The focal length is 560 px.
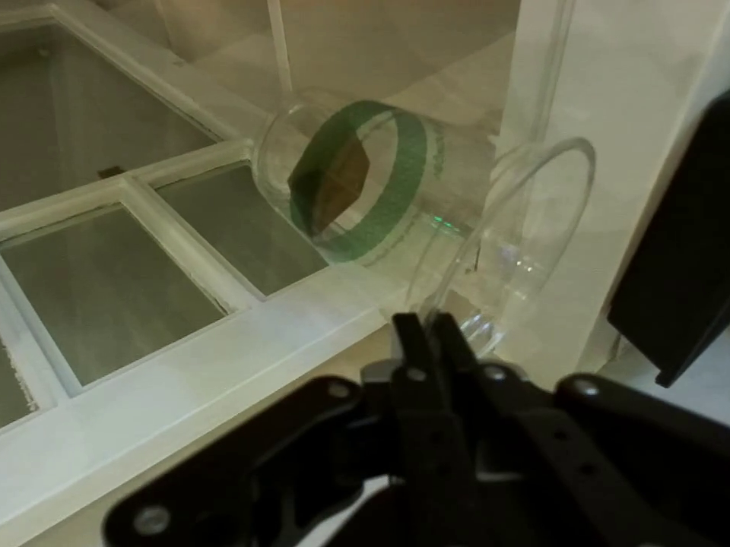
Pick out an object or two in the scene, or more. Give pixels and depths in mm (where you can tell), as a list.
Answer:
- open cabinet door (324, 305): 380 mm
- clear plastic cup (505, 190)
- green band (413, 181)

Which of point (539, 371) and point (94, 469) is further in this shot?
point (539, 371)

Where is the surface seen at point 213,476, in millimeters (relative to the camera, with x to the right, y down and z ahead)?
(-25, 34, 91)

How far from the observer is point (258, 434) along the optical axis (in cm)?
10.3

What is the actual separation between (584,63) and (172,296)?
0.292 meters

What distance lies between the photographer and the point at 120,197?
473 mm

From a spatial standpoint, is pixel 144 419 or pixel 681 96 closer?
pixel 681 96

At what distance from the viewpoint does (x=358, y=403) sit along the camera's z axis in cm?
11.8

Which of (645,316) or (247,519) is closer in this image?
(247,519)

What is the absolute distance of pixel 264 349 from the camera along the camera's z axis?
34.5 cm

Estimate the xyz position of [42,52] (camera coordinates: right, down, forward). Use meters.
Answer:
(-0.517, -0.355, 0.865)

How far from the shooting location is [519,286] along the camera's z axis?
0.380 m

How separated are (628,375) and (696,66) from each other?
0.266 m

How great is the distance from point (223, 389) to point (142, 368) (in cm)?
5.1

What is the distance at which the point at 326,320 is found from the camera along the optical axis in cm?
37.0

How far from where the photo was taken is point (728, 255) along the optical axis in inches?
10.68

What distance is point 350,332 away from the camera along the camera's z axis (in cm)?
37.6

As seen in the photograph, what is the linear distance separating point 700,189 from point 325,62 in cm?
41.7
